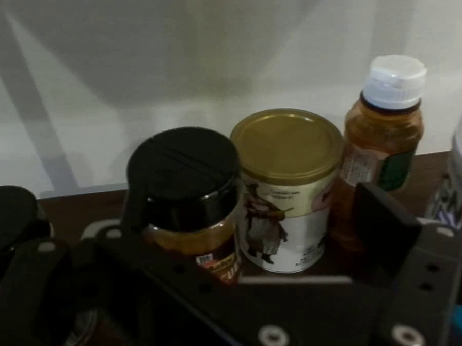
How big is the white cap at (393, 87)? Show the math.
Real size ≈ 3.1 cm
Edges: (388, 109), (402, 55)
Apparent size = sqrt((402 - 388)^2 + (109 - 55)^2) = 56 px
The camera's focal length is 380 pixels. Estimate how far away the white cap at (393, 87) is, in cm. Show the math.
Depth = focal length * real size / apparent size = 380 * 3.1 / 56 = 21.0 cm
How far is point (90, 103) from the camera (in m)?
0.439
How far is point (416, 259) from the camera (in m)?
0.095
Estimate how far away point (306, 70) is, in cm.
41.7
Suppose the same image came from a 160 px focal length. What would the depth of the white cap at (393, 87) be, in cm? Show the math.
Depth = focal length * real size / apparent size = 160 * 3.1 / 56 = 8.9 cm
